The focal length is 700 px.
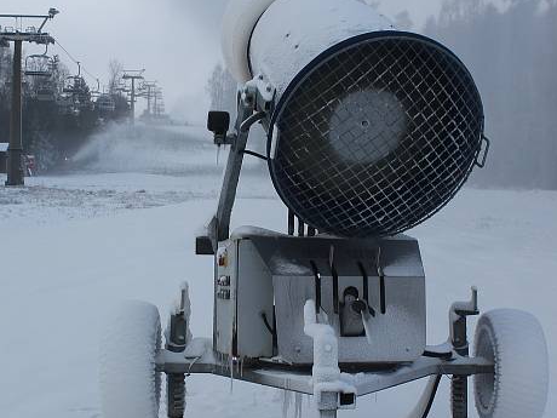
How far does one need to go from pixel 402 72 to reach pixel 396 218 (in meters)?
0.56

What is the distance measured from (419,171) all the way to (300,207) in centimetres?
48

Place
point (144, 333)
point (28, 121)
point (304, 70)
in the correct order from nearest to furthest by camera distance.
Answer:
point (304, 70), point (144, 333), point (28, 121)

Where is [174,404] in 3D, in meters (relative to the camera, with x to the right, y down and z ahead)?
(-0.47, 0.89, 3.12)

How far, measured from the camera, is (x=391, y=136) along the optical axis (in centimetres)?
266

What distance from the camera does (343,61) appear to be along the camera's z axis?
255 cm

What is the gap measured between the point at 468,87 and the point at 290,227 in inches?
39.9

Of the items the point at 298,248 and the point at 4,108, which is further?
the point at 4,108

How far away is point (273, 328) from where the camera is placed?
107 inches

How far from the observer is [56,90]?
38003 millimetres

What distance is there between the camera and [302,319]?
268 cm

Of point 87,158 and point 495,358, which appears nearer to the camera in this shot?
point 495,358

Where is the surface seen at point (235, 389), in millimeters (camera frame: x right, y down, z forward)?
(-292, 1226, 4696)

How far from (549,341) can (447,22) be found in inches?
2347

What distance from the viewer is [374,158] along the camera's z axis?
2.65 meters

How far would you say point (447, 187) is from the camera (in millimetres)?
2733

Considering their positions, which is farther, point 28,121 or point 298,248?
point 28,121

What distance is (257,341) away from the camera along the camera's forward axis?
2723 mm

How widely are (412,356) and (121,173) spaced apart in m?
59.5

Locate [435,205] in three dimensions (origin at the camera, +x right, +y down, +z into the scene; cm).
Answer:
(61, -1, 274)

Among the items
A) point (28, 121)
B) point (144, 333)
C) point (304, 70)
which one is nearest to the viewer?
point (304, 70)

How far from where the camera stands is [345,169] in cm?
263

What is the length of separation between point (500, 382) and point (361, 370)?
0.63m
